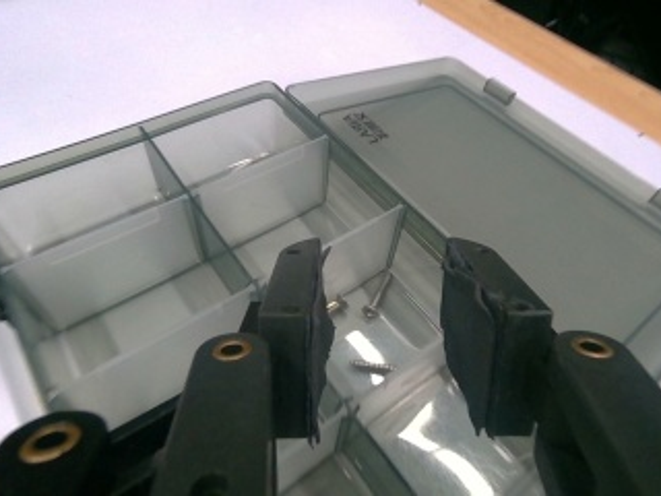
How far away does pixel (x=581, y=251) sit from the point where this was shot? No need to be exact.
21 cm.
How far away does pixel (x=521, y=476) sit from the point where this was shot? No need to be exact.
15 cm.
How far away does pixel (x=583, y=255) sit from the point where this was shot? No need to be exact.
21 cm.
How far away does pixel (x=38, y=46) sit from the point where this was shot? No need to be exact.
30 cm.
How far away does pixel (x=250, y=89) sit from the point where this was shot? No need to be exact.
21 cm.
